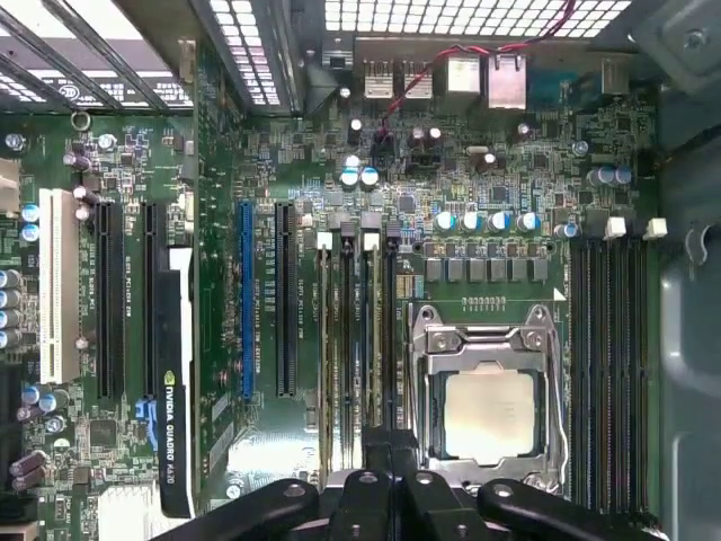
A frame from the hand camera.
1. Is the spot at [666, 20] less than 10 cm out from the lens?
no
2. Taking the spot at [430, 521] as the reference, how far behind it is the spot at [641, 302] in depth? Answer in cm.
approx. 13.0 cm
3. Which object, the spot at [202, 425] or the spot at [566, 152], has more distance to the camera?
the spot at [566, 152]
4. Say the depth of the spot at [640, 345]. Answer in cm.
approx. 22.0 cm
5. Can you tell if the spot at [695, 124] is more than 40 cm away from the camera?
no
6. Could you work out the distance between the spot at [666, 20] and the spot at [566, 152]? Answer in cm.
approx. 6.9 cm
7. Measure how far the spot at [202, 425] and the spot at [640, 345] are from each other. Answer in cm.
approx. 20.6 cm
